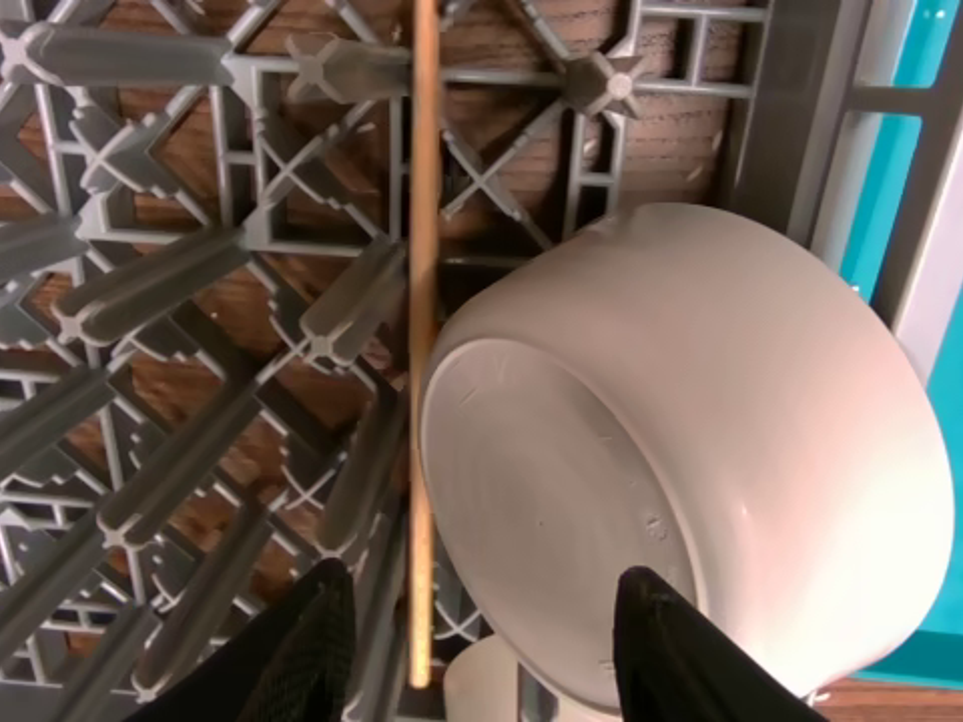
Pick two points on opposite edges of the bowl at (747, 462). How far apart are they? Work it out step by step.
True size ≈ 10.5 cm
Edge pixels: (427, 482), (940, 432)
Size in pixels = √((940 - 427)² + (482 - 432)²) = 515 px
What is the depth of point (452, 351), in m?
0.136
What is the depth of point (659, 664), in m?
0.074
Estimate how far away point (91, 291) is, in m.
0.140
